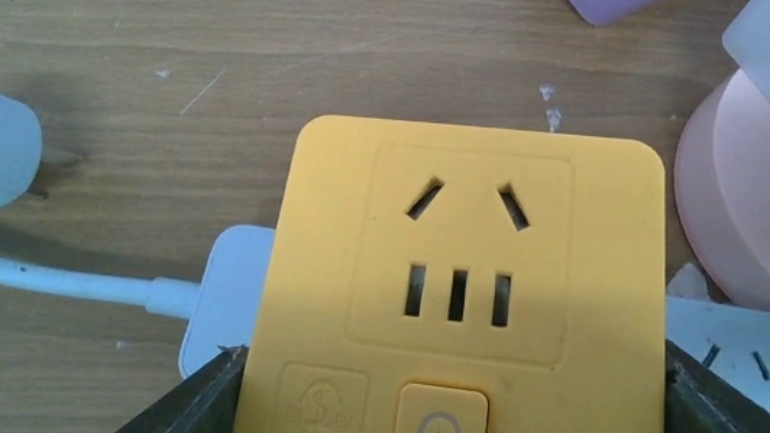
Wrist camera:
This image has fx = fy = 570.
the round pink power strip near (754, 188) forward distance from tips along the approach axis:
76 mm
TCP lateral offset to the round pink power strip near (754, 188):
Right by 89 mm
